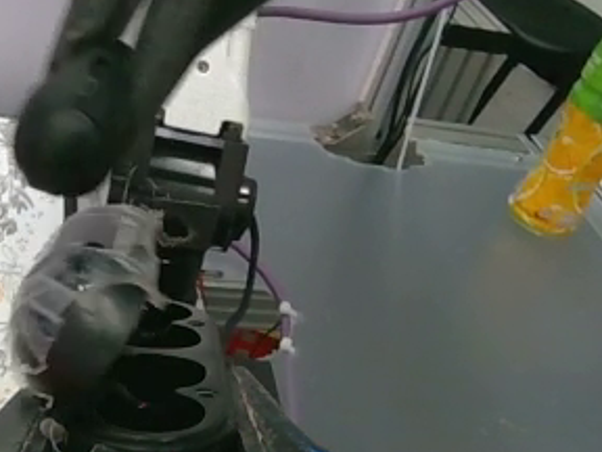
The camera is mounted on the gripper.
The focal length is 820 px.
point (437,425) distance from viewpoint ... 56.8 cm
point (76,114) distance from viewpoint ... 10.9 cm
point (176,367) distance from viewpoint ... 12.9 cm
